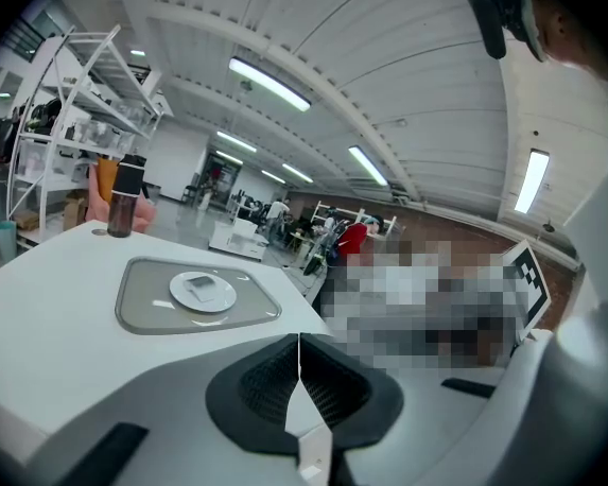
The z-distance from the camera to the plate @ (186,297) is 0.282m.
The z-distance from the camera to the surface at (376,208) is 4.450m.
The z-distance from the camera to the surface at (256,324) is 0.327m.
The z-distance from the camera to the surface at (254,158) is 4.865m.
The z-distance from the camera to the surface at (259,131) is 3.892m.
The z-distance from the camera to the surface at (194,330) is 0.227m.
